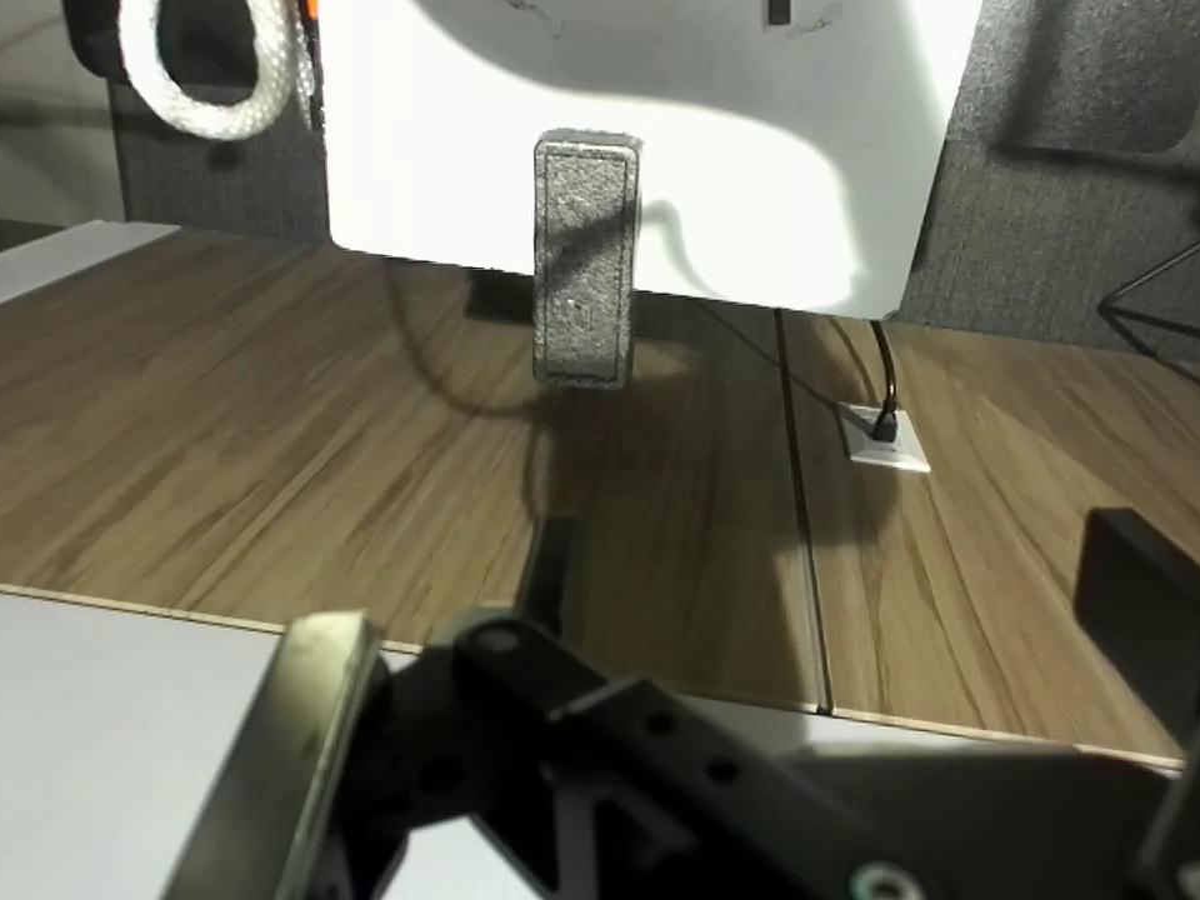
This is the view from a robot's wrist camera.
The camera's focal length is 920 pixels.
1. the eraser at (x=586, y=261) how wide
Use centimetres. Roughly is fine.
5 centimeters
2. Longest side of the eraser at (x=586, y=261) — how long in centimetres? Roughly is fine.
12 centimeters
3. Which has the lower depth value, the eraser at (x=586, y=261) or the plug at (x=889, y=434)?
The eraser
